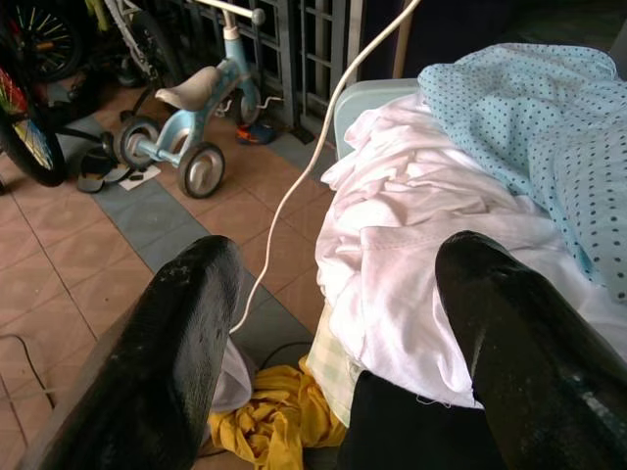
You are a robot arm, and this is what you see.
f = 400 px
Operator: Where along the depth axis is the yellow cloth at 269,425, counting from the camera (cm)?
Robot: Maybe 73.2 cm.
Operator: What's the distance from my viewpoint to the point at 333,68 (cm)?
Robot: It's 114.0 cm away.
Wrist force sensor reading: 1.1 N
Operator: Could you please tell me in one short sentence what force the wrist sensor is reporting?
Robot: The wrist force sensor is reporting 1.1 N.
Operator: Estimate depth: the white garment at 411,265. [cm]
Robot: The white garment at 411,265 sits about 20.6 cm away.
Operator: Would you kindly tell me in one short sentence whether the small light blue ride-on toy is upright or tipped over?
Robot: It is standing upright.
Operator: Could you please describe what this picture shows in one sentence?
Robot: Two black gripper fingers reach toward a pile of white and dotted light blue fabric, with yellow cloth below and a small ride-on trike and bicycles on a tiled floor behind.
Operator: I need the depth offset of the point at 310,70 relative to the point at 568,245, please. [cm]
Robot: The point at 310,70 is 102.7 cm farther back.
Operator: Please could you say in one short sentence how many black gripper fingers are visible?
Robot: There are two black gripper fingers visible.
